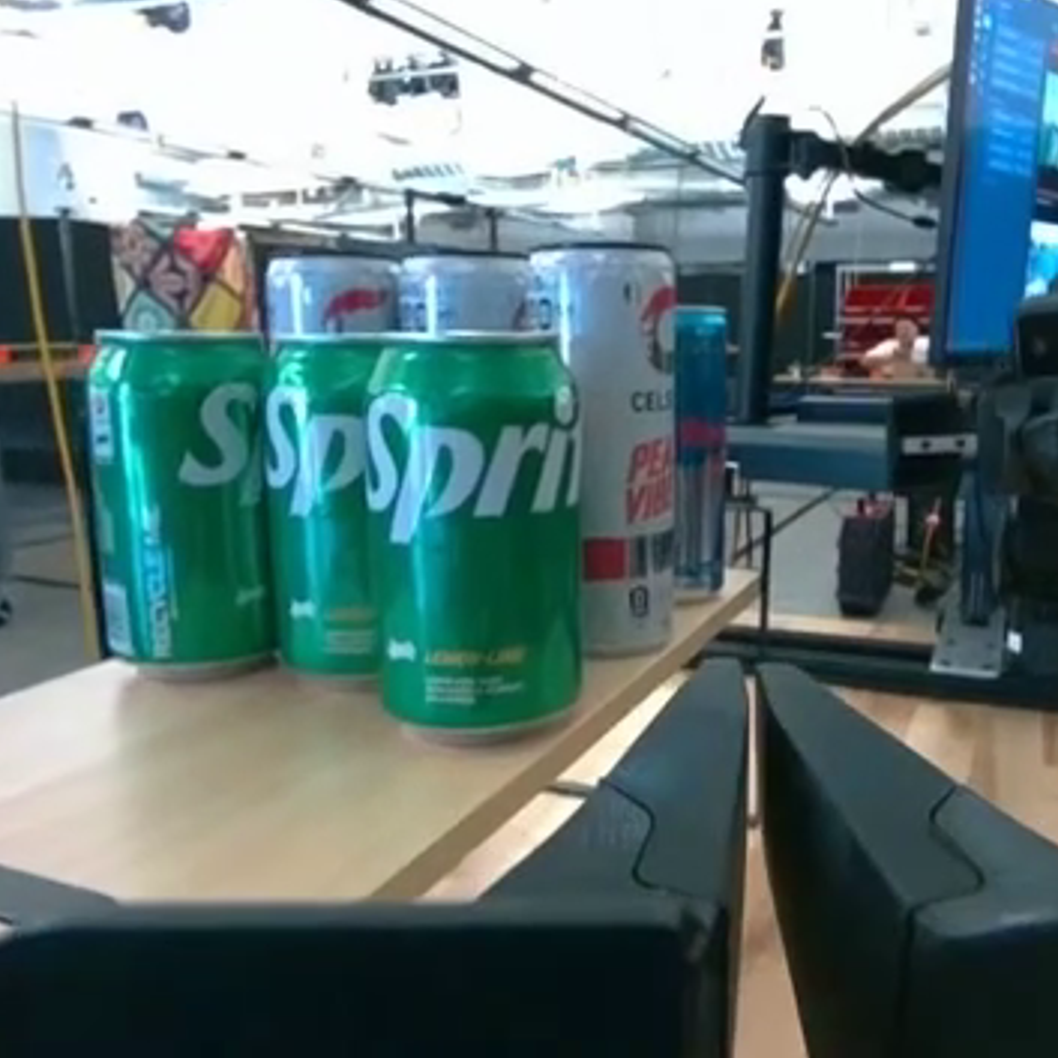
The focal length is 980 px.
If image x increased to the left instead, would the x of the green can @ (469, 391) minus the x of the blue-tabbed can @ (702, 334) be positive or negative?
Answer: positive
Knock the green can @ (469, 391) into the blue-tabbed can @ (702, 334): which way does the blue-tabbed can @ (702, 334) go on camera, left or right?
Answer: right
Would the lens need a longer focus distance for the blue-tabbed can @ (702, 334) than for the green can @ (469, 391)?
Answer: yes
